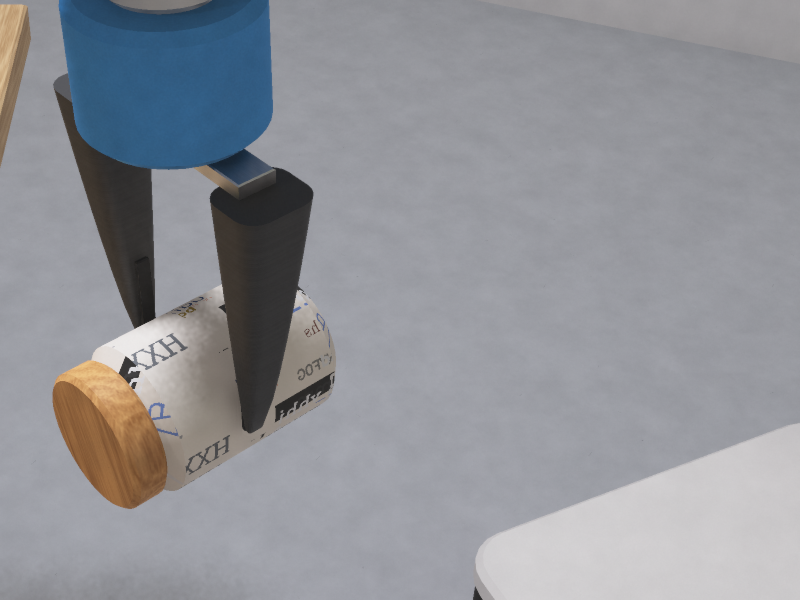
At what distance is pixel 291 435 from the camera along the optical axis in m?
1.99

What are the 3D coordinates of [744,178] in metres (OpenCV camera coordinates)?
(0.632, -0.223, 2.592)

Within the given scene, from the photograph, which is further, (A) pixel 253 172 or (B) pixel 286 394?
(B) pixel 286 394

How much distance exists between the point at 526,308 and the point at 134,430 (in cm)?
177.2

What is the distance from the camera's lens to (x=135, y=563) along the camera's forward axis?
178.7cm

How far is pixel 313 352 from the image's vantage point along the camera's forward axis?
1.775 feet

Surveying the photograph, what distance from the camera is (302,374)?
539 millimetres

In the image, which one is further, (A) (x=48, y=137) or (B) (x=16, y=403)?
(A) (x=48, y=137)

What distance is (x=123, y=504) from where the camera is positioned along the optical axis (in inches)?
20.55

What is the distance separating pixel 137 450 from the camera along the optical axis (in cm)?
50.0

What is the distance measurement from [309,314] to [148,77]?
14.6 centimetres

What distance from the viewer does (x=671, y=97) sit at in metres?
2.81

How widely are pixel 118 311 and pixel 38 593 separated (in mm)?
554

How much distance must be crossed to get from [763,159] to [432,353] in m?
0.88

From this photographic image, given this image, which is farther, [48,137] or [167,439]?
[48,137]

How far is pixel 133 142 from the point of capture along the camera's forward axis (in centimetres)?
43.8

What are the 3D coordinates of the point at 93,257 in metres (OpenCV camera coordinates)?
(-0.494, -0.068, 2.275)
